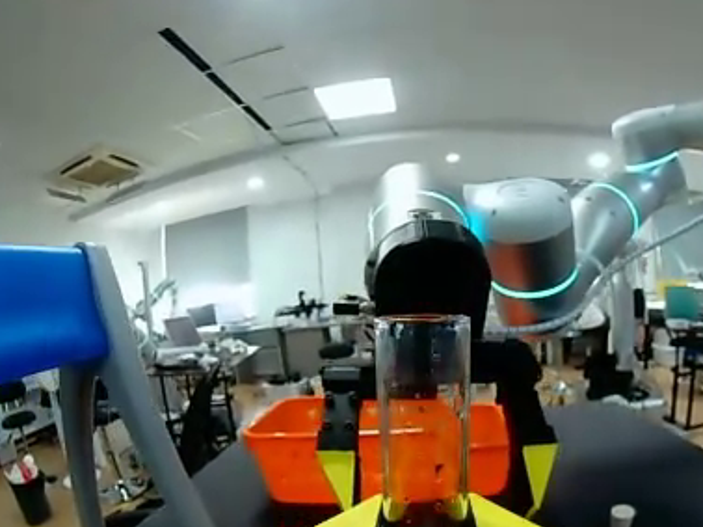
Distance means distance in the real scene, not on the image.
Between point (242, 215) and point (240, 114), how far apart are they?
2.771 metres

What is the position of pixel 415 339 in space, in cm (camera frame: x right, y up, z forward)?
(1.5, -1.8, 9.0)

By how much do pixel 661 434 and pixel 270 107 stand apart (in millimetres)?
3359

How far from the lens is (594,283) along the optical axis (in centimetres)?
40.5

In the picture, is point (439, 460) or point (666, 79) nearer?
point (439, 460)

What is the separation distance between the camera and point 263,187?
4991 mm

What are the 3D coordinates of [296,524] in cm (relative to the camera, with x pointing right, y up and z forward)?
(-6.6, -25.3, 33.1)

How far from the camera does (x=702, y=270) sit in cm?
418.0

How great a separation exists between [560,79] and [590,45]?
54.2cm

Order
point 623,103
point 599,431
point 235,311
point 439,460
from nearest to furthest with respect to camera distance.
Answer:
1. point 439,460
2. point 599,431
3. point 623,103
4. point 235,311

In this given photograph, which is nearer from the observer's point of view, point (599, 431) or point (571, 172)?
point (599, 431)

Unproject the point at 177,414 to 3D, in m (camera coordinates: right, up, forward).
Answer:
(-1.227, -0.942, 2.377)

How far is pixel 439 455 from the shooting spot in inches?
3.37

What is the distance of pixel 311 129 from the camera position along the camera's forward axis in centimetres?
368.9

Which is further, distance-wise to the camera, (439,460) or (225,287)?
(225,287)

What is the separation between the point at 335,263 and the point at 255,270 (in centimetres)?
121.9

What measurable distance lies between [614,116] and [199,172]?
168.14 inches

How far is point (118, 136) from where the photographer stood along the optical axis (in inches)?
117.12

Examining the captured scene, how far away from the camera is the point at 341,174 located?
4875mm

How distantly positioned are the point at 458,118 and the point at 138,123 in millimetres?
2875

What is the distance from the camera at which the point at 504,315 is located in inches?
16.03

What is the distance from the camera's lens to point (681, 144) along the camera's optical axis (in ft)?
1.516

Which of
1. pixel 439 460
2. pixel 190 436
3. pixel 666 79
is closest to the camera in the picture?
pixel 439 460
